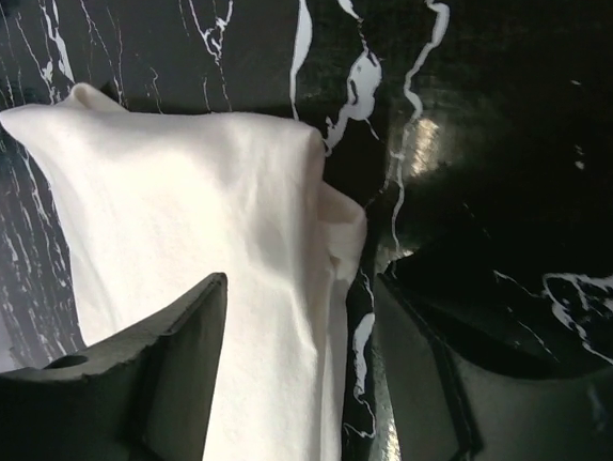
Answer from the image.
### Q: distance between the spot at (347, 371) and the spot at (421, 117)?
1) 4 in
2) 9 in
1) 4 in

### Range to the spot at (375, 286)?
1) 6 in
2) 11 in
1) 6 in

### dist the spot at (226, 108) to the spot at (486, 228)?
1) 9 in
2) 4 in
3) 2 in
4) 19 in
2) 4 in

